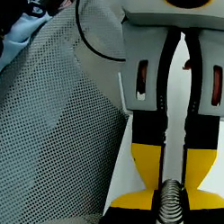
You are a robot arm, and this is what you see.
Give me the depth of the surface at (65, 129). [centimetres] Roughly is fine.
The surface at (65, 129) sits about 25 cm away.
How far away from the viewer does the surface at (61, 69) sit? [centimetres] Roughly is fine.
It's roughly 25 cm from the lens.
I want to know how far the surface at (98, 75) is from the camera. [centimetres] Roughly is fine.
Somewhere near 29 cm.
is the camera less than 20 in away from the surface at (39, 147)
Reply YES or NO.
YES.
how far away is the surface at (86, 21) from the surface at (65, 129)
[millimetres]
155 mm
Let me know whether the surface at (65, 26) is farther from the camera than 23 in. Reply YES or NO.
NO.
